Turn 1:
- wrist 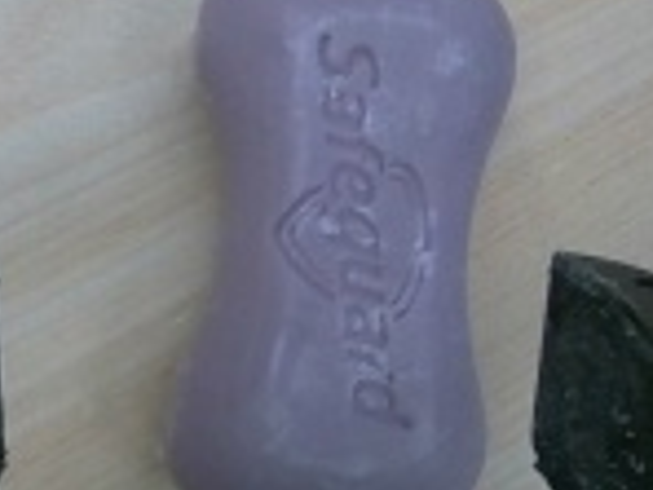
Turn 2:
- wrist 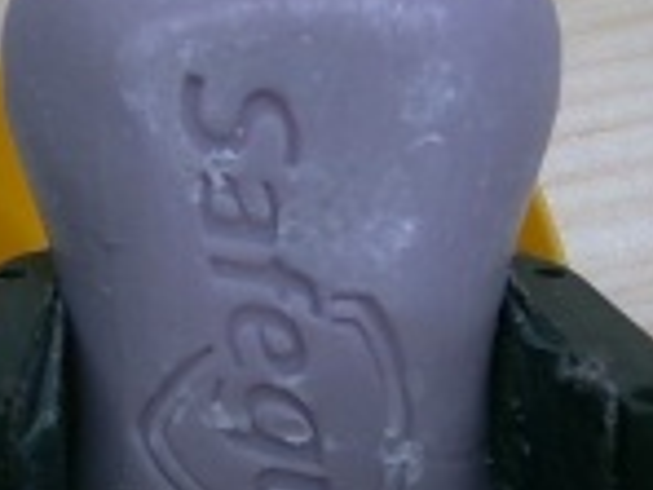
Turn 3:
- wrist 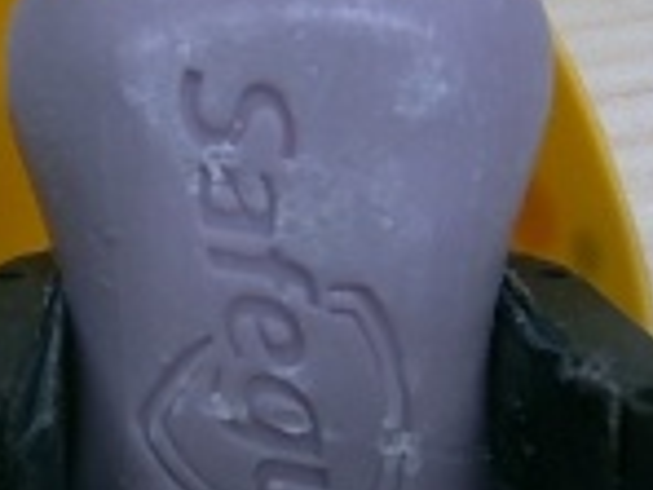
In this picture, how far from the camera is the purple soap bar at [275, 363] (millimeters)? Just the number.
79

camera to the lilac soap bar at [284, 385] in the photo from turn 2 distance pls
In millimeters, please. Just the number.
80

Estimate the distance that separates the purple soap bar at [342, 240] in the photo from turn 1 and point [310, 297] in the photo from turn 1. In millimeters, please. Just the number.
10

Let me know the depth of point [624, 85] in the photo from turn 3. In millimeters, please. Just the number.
174

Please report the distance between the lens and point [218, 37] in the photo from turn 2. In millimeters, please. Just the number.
76

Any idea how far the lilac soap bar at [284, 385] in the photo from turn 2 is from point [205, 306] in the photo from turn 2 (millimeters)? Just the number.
9

